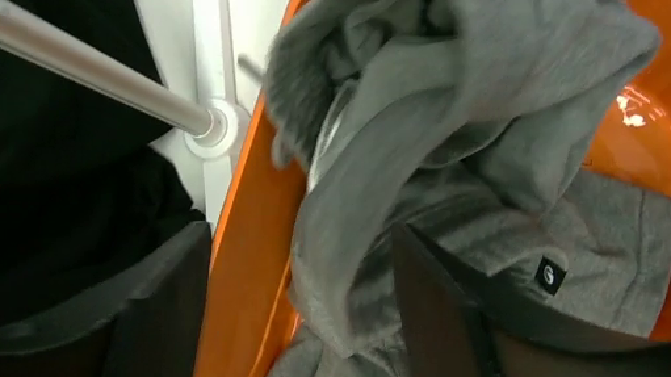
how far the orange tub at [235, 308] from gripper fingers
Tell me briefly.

18.7 cm from the fingertips.

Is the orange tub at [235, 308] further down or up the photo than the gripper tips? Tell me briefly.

In the photo, the orange tub at [235, 308] appears further down.

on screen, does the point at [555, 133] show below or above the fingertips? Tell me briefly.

In the photo, the point at [555, 133] is above the fingertips.

